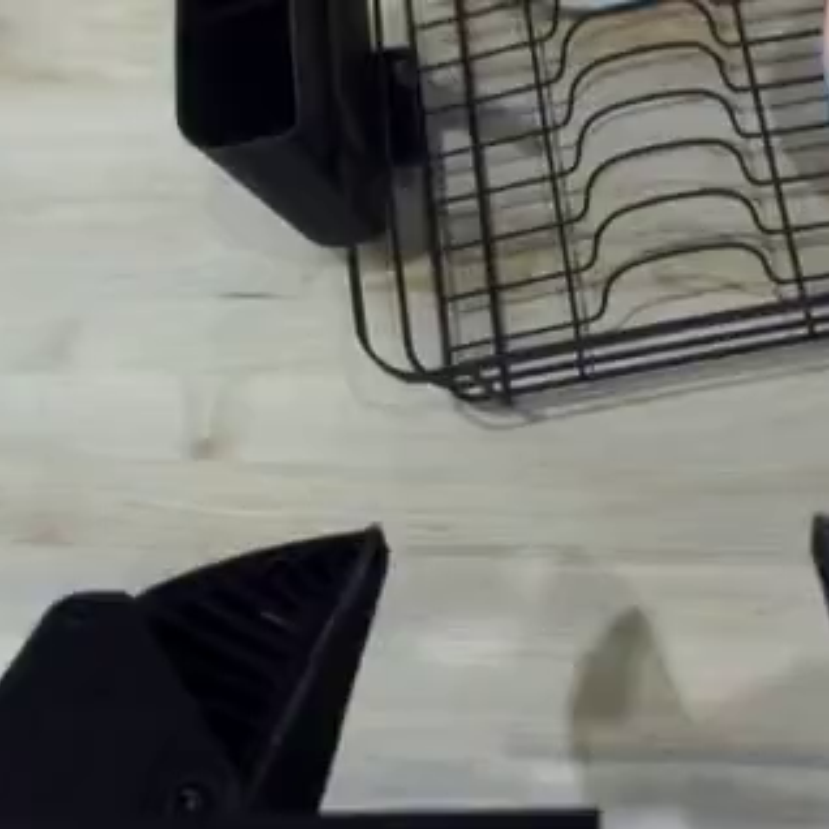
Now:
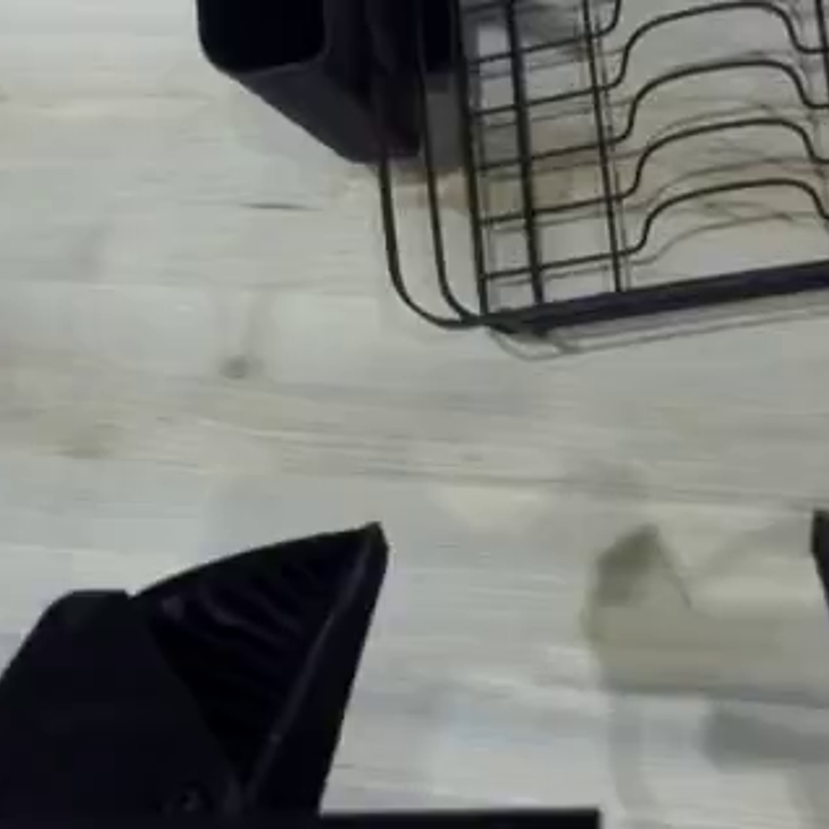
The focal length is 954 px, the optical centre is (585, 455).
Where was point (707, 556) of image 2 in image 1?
[682, 616]
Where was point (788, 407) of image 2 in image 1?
[751, 465]
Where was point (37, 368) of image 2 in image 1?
[2, 458]
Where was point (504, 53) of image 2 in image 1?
[466, 148]
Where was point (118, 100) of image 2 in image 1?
[96, 203]
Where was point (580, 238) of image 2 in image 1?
[542, 310]
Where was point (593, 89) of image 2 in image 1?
[550, 177]
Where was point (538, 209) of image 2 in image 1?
[501, 286]
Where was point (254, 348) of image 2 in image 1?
[221, 429]
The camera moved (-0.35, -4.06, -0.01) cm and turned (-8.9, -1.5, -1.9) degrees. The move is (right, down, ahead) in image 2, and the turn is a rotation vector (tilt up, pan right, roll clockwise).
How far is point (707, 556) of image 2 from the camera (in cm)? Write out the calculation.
Same point in image 1: (682, 616)
Lens distortion: small
Without the rotation = (682, 616) rotated by (8.9, 1.5, 1.9) degrees = (703, 470)
Shift in y = 470 − 556 = -86 px
Pixels from centre = 470 − 455 = 15 px
Depth = (focal length × move down − pixels from centre × move ahead) ÷ shift = (954 × (-4.06) − 15 × (-0.01)) ÷ (-86) = (-3873.24 − (-0.15)) ÷ (-86) = -3873.09 ÷ (-86) = 45.0 cm
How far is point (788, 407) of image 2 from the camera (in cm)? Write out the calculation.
Same point in image 1: (751, 465)
Lens distortion: small
Without the rotation = (751, 465) rotated by (8.9, 1.5, 1.9) degrees = (781, 322)
Shift in y = 322 − 407 = -85 px
Pixels from centre = 322 − 455 = -133 px
Depth = (focal length × move down − pixels from centre × move ahead) ÷ shift = (954 × (-4.06) − (-133) × (-0.01)) ÷ (-85) = (-3873.24 − 1.33) ÷ (-85) = -3874.57 ÷ (-85) = 45.6 cm
